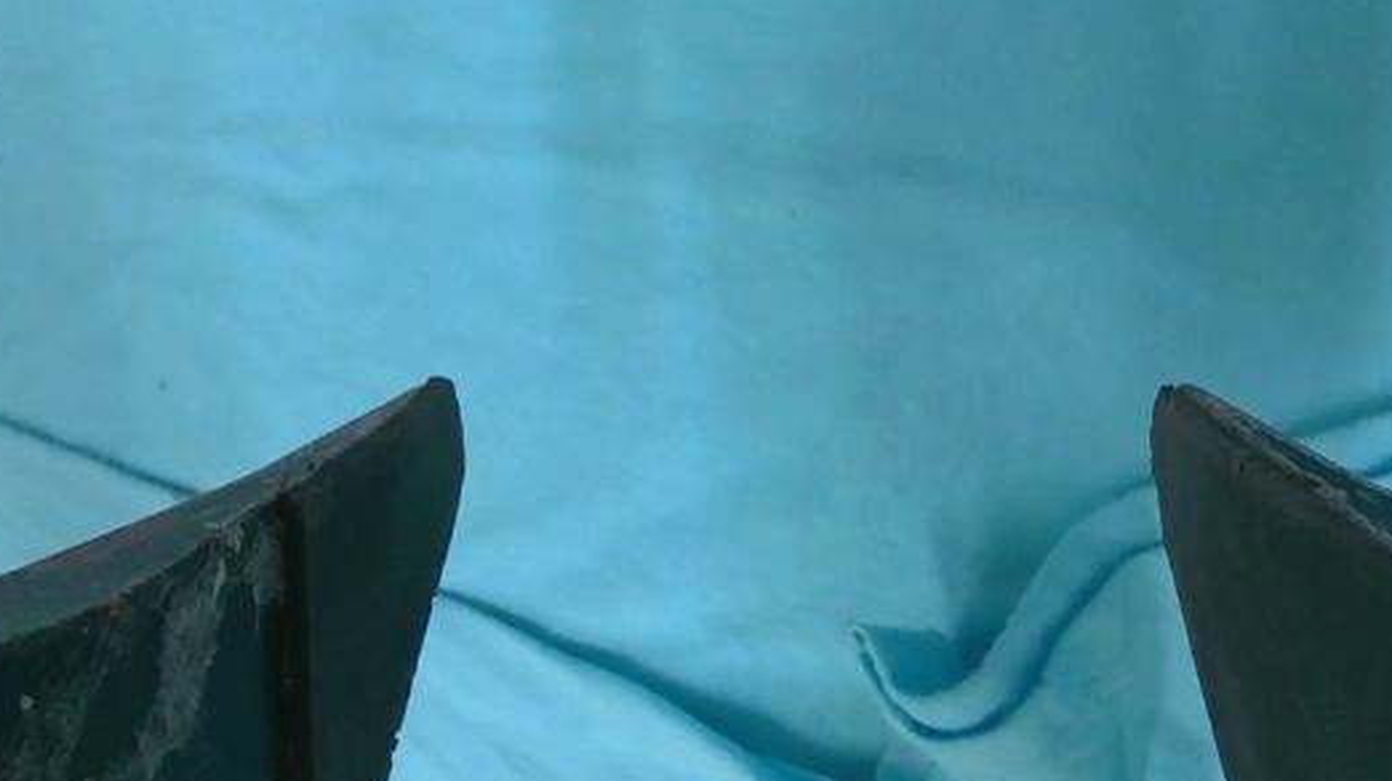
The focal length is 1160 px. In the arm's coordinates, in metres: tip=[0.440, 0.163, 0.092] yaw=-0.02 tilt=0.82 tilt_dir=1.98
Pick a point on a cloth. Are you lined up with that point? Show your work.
Cloth: at (772, 139)
Spot straight below the gripper: (965, 317)
Offset right in the picture: about -0.039 m
Offset up in the picture: about 0.032 m
Picture right, in the arm's axes = (cos(yaw), sin(yaw)) = (cos(-0.02), sin(-0.02)) = (1.000, -0.020)
Picture up, in the arm's axes = (-sin(yaw), cos(yaw)) = (0.020, 1.000)
Move = offset right * picture right + offset up * picture up = -0.039 * (1.000, -0.020) + 0.032 * (0.020, 1.000) = (-0.038, 0.033) m
Target = tip + move = (0.440, 0.163) + (-0.038, 0.033) = (0.402, 0.196) m
Length of the move = sqrt((-0.038)^2 + 0.033^2) = 0.050 m
Lined up (within 0.02 m)? 0.050 >= 0.02, so no
